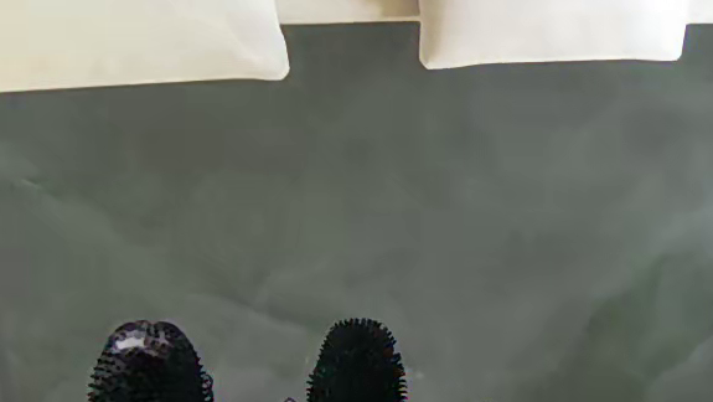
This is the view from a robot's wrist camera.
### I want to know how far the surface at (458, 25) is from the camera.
62.0 centimetres

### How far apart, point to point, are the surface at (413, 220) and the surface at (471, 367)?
16.6 centimetres

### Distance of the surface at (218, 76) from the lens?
54.8 centimetres

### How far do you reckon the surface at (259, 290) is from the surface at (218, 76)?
16.9 centimetres

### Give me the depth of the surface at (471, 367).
66.2 centimetres

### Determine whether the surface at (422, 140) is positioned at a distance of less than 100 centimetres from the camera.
yes

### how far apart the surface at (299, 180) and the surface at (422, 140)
12.0 centimetres

